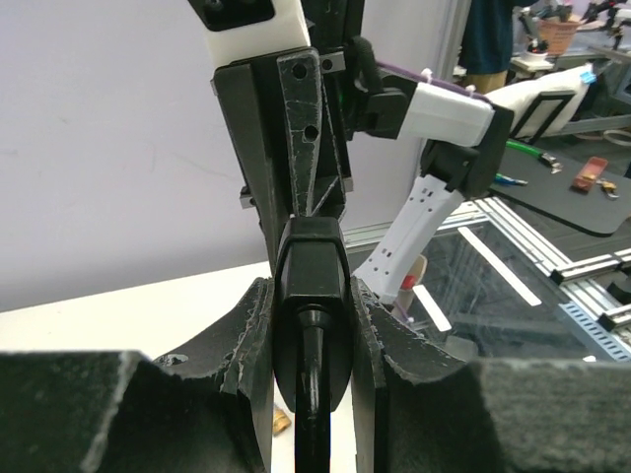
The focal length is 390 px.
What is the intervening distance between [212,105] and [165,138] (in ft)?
0.33

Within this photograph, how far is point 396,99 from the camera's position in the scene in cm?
33.3

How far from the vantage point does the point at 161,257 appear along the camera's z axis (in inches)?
31.68

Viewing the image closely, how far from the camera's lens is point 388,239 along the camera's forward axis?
0.57m

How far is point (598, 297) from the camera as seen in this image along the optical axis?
77.8 cm

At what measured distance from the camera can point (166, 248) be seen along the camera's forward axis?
2.608ft

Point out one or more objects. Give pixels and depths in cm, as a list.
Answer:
- padlock (311, 295): 11.2 cm

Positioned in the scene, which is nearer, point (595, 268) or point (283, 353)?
point (283, 353)

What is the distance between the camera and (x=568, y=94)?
1.58m

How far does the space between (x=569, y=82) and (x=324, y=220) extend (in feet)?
6.20

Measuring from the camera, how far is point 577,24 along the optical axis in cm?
221.3

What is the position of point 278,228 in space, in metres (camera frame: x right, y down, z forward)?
(-0.020, -0.007, 0.208)

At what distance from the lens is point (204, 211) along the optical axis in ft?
2.52

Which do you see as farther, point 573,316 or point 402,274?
point 573,316

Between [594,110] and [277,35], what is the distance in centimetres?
351.6

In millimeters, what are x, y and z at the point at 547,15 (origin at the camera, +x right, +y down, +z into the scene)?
(1338, -1301, 2207)

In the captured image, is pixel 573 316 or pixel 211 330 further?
pixel 573 316

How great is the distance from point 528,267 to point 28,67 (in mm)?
974
